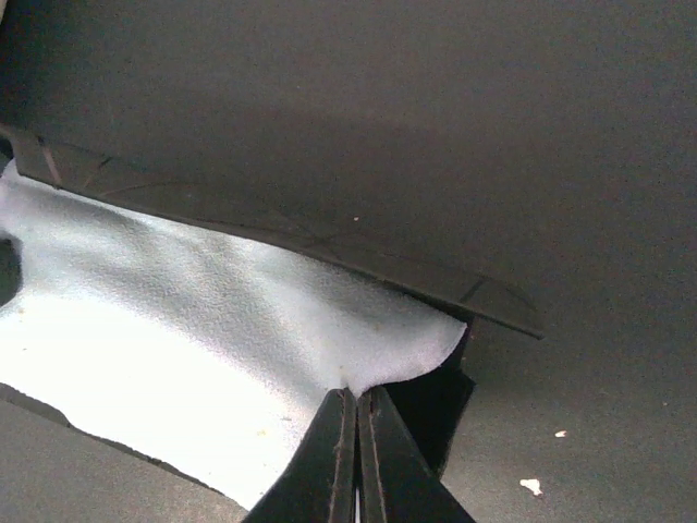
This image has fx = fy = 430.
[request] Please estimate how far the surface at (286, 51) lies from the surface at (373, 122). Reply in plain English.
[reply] Straight-line distance, the surface at (286, 51) to the surface at (373, 122): 0.04 m.
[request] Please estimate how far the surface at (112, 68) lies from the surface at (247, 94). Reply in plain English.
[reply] The straight-line distance between the surface at (112, 68) and the surface at (247, 94) is 0.05 m.
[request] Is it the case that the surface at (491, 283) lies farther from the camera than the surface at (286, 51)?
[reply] No.
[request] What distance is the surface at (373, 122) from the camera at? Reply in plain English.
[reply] Looking through the camera, the surface at (373, 122) is about 0.14 m away.
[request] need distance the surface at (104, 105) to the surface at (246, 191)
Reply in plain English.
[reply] distance from the surface at (104, 105) to the surface at (246, 191) is roughly 0.07 m
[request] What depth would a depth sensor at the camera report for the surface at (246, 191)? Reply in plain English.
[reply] Looking through the camera, the surface at (246, 191) is about 0.15 m away.
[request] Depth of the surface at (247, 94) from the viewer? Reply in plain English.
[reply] The range from the camera to the surface at (247, 94) is 0.15 m.
